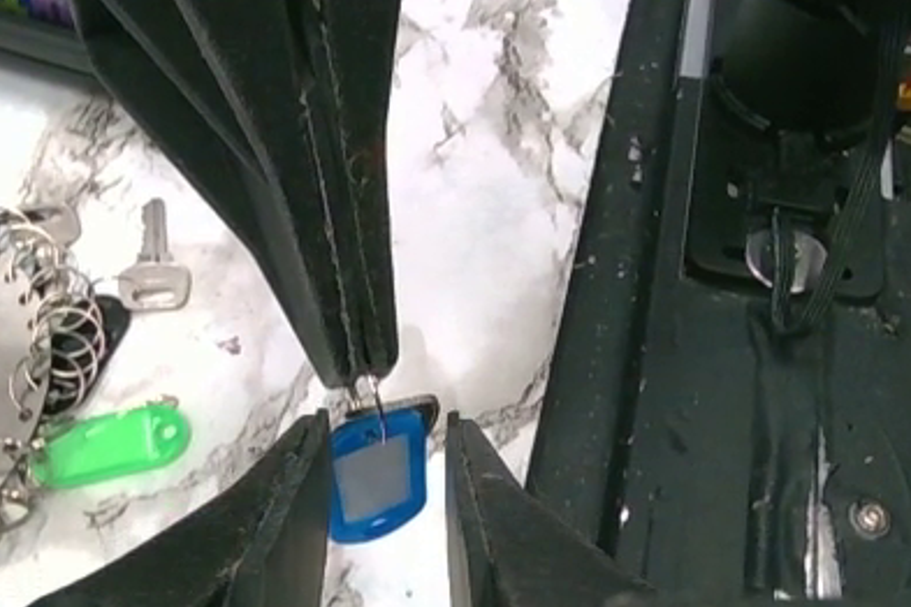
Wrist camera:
From the camera's view, which of the two is not the leftmost: the blue key at (379, 476) or the silver key at (154, 260)? Return JSON.
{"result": "the blue key"}

Pick the item nearer the photo's left edge: the blue key at (379, 476) or the silver key at (154, 260)? Return JSON.
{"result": "the silver key"}

In a camera coordinate system whose z axis points into the scene, would the blue key at (379, 476) sit at a lower z than the silver key at (154, 260)? Return JSON.
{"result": "yes"}

After spinning the image half a turn, is the green key at (112, 448) on the right-hand side? Return JSON.
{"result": "yes"}

If a lamp at the camera lit two equally pale objects, which would get more light, the green key at (112, 448) or the blue key at (379, 476)? Return JSON.
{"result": "the blue key"}

Is the green key at (112, 448) closer to the image's right edge than to its left edge? Return JSON.
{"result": "no"}

